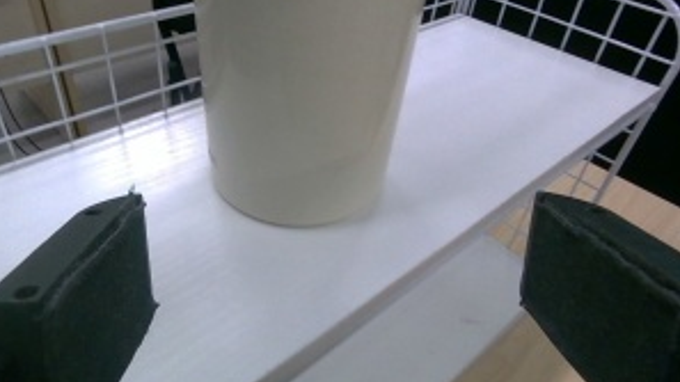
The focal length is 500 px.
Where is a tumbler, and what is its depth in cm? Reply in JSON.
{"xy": [314, 53], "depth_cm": 15.3}
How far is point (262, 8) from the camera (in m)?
0.147
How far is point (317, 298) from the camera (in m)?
0.173
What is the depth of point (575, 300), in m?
0.082
